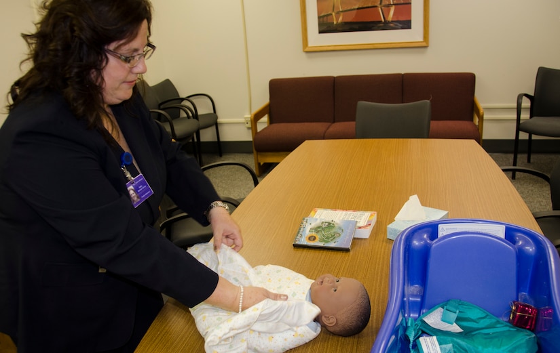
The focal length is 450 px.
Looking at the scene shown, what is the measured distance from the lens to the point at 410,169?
231cm

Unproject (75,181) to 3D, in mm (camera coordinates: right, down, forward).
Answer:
(-482, 13, 1057)

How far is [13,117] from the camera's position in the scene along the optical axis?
1107 mm

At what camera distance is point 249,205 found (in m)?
1.99

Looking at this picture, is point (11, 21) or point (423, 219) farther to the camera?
point (11, 21)

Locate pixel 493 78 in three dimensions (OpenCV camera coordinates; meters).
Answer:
(2.27, -1.05, 4.79)

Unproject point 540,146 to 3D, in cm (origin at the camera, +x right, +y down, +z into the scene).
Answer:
(284, -33, 489)

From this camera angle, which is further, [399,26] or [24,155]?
[399,26]

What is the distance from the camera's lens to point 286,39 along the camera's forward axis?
16.9 feet

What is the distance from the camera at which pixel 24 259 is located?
1.22m

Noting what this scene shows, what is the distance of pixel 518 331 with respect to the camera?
972 mm

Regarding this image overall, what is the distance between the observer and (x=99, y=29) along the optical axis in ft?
3.52

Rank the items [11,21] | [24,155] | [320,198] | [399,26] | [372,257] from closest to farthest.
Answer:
1. [24,155]
2. [372,257]
3. [320,198]
4. [11,21]
5. [399,26]

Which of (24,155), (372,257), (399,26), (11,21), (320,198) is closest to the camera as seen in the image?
(24,155)

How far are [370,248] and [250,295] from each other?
56cm

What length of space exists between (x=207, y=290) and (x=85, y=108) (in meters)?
0.55

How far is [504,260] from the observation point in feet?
3.50

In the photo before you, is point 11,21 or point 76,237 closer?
point 76,237

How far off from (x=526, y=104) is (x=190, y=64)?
3.84m

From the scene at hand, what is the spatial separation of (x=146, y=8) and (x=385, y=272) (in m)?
1.05

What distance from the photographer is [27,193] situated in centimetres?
105

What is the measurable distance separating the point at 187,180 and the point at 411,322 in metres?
1.01

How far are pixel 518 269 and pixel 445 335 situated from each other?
0.82 feet
